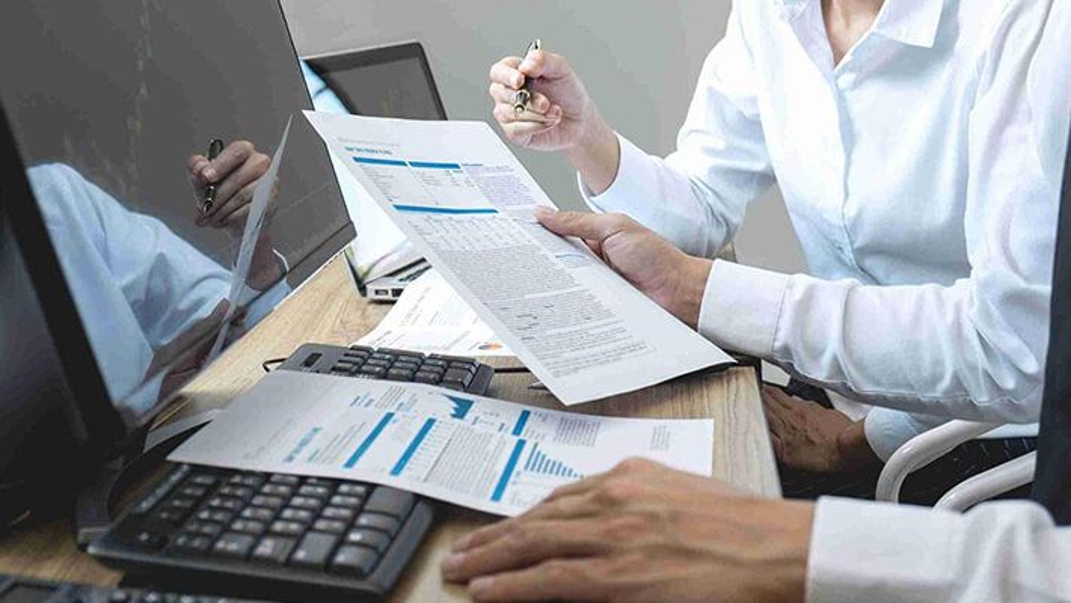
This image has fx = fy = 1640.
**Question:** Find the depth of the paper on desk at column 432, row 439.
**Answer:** 0.854 metres

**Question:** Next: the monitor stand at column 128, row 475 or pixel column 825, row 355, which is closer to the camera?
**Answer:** the monitor stand at column 128, row 475

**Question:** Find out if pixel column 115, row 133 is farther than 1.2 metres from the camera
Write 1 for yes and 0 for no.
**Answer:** 0

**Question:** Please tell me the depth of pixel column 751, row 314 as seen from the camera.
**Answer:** 1.043 metres

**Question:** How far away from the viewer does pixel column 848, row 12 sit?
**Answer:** 1.237 metres

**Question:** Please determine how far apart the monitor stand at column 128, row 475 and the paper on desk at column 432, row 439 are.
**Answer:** 0.162 metres

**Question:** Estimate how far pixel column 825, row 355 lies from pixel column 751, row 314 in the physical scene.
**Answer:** 0.054 metres

